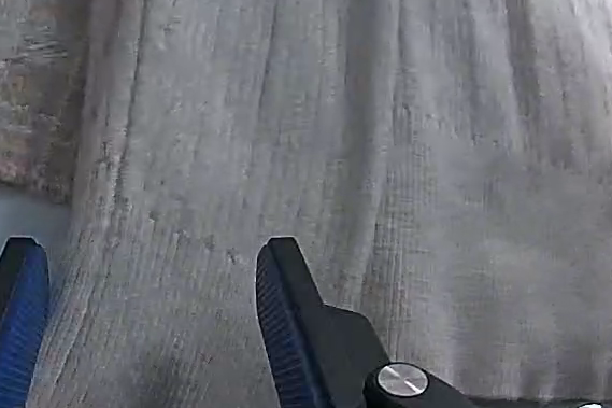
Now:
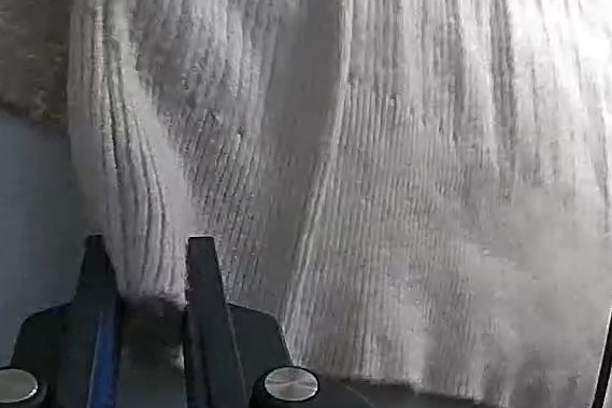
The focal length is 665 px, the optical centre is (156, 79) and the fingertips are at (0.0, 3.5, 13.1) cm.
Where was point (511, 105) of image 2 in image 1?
[534, 90]
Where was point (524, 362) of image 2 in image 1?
[565, 351]
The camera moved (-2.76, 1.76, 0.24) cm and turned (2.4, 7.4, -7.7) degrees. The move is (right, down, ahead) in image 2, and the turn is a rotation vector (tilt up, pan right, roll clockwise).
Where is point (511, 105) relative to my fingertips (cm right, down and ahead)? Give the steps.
Match in image 1: (534, 90)
Lens distortion: large, but it mostly cancels out here
Corrected for the turn = (534, 90) rotated by (-2.4, -7.4, 7.7) degrees = (422, 158)
Shift in x = 422 − 511 = -89 px
Pixels from centre = 422 − 156 = 266 px
Depth = (focal length × move right − pixels from centre × move ahead) / shift = (665 × (-2.76) − 266 × 0.24) / (-89) = (-1835.4 − 63.84) / (-89) = -1899.24 / (-89) = 21.3 cm
Right of the camera ≈ 12.7 cm
Down from the camera ≈ 1.0 cm
From the fingertips = (right, down, depth) − fingertips = (12.7, 1.0, 21.3) − (0.0, 3.5, 13.1) = (12.7, -2.5, 8.2) cm
If I closed now, would that point be between the fingertips? no
